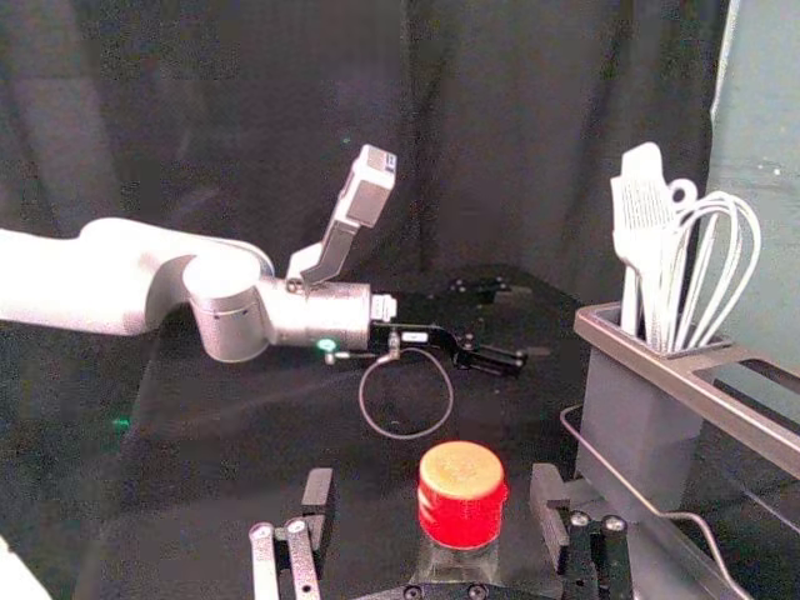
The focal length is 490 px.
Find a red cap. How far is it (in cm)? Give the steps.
Location: (463, 493)
Edge pixels: (462, 441), (462, 548)
Span in the image = 548 - 441 = 107 px
Actual span ~ 3.5 cm
Distance from the camera = focal length * actual span / span in the image = 490 * 3.5 / 107 = 16.0 cm
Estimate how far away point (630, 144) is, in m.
0.81
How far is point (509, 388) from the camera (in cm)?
51.7
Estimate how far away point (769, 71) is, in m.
0.70
